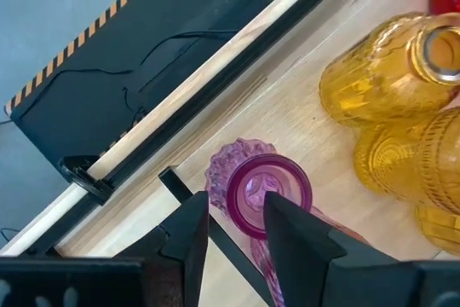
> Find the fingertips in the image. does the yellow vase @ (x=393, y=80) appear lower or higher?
In the image, the yellow vase @ (x=393, y=80) appears higher than the fingertips.
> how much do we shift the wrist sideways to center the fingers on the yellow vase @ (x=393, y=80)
Something like 3.5 inches right.
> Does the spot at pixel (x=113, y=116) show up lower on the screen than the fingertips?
No.
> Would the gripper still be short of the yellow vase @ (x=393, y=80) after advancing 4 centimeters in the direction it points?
yes
